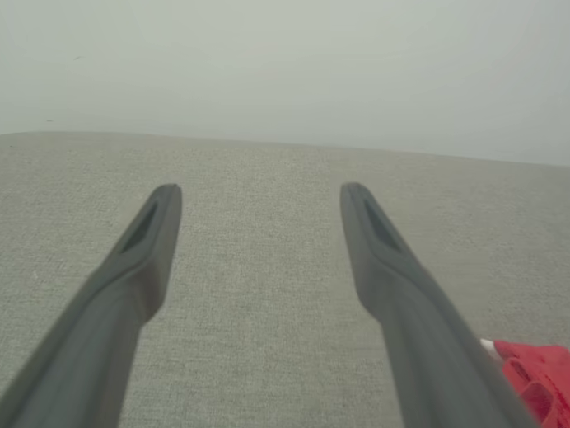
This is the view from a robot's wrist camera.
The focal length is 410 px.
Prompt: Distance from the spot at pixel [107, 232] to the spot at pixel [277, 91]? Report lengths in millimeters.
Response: 395 mm

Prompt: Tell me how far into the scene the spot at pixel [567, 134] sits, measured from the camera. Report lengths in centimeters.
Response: 69.9 cm

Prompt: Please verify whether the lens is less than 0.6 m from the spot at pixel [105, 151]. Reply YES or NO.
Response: YES

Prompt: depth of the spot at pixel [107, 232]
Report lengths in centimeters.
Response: 33.3 cm

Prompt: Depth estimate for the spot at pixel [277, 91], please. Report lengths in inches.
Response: 25.1 in

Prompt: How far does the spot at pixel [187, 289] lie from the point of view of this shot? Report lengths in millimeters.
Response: 293 mm

